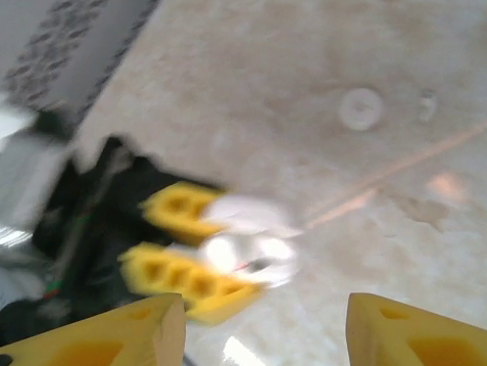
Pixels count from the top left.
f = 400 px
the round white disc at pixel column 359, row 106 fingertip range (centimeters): 38.3
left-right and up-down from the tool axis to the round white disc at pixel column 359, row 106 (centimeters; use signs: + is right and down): [10.8, 6.9]
